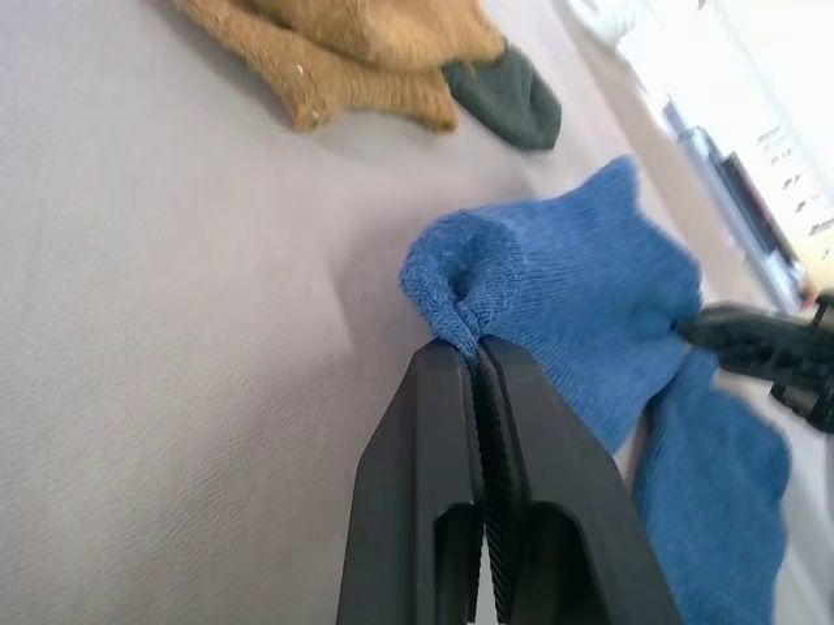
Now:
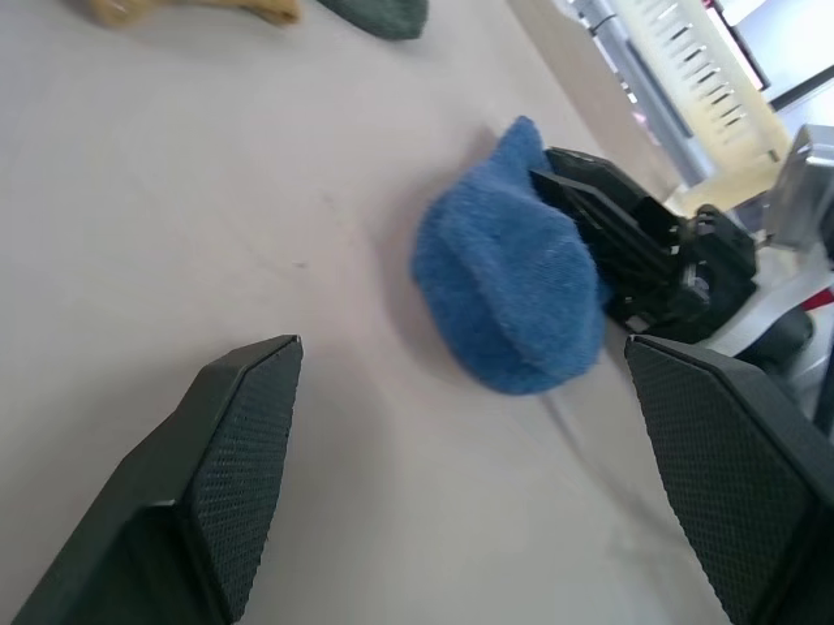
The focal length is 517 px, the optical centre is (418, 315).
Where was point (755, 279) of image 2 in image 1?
out of view
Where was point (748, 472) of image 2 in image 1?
on the gripper
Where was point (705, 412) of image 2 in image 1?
on the gripper
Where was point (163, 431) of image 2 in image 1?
on the gripper
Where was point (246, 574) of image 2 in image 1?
on the gripper
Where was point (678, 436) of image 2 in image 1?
on the gripper
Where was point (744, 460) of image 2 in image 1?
on the gripper
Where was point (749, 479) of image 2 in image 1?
on the gripper
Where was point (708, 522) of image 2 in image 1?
on the gripper
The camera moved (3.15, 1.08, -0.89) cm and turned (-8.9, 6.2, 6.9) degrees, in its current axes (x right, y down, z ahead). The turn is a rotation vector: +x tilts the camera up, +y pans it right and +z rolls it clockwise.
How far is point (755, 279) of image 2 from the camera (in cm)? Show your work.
Match in image 1: out of view, so can't triangulate
Depth by eye ≈ 20.4 cm
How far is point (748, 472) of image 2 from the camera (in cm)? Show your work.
Match in image 1: it moves with the camera, so can't triangulate
Depth by eye ≈ 6.5 cm
